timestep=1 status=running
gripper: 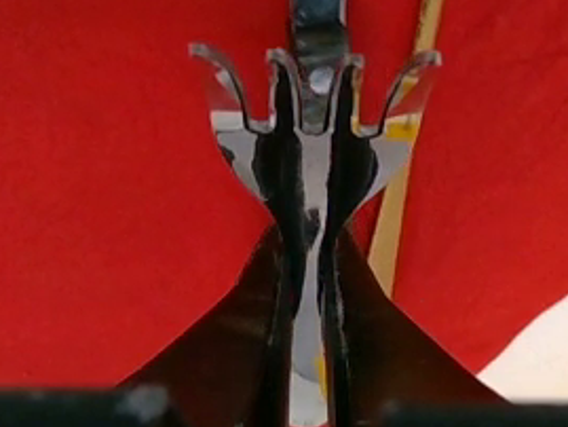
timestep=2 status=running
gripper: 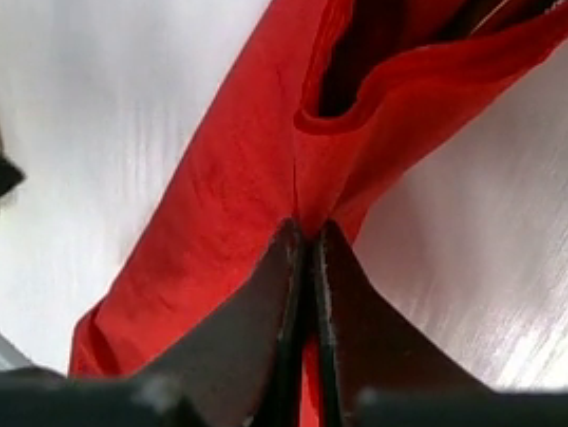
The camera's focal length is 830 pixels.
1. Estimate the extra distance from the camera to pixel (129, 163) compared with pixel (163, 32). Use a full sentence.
Along the optical axis, pixel (129, 163) lies beyond pixel (163, 32) by 3.9 cm.
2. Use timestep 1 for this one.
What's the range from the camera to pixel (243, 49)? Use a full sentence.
Pixel (243, 49) lies at roughly 17.3 cm from the camera.
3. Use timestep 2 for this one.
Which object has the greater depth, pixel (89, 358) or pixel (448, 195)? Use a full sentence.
Of the pair pixel (89, 358) and pixel (448, 195), the one farther out is pixel (89, 358).
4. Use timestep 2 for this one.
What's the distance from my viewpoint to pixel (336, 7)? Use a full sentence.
The range from the camera to pixel (336, 7) is 13.2 cm.
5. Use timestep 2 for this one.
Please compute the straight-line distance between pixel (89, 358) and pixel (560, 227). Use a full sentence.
Pixel (89, 358) and pixel (560, 227) are 14.2 cm apart.
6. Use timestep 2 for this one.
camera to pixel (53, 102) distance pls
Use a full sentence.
Along the camera's viewing axis, pixel (53, 102) is 24.5 cm out.
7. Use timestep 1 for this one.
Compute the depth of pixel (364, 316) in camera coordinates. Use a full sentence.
The distance from the camera to pixel (364, 316) is 9.9 cm.
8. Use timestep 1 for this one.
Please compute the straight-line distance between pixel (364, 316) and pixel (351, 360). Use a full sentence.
The direct distance between pixel (364, 316) and pixel (351, 360) works out to 1.4 cm.
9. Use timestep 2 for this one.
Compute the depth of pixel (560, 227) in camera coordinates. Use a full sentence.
The estimated depth of pixel (560, 227) from the camera is 15.3 cm.
